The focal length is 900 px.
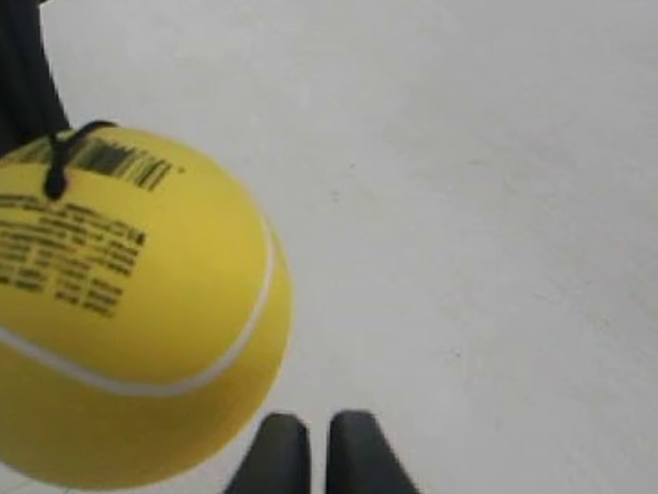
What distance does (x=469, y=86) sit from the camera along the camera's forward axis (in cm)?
49.4

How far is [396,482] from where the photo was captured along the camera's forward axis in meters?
0.095

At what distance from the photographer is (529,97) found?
47.9cm

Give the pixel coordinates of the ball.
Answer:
(104, 310)

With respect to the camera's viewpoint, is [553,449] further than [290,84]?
No

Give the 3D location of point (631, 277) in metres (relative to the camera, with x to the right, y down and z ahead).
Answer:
(0.121, 0.012, 0.361)

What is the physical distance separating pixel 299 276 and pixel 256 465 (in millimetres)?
283

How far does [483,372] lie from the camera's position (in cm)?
32.8

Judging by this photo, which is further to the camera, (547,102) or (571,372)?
(547,102)

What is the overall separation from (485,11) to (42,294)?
489 mm

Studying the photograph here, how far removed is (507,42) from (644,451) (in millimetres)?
300

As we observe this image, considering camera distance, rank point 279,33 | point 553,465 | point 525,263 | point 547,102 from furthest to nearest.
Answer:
point 279,33 > point 547,102 > point 525,263 > point 553,465

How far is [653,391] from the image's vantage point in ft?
1.033

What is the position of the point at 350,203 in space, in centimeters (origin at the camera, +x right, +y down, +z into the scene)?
(1.0, -2.0, 41.9)

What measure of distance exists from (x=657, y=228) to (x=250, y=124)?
0.708 feet

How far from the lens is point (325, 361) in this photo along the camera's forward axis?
1.113 feet

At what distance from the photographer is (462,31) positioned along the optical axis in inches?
21.59

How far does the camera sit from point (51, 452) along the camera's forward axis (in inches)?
5.02
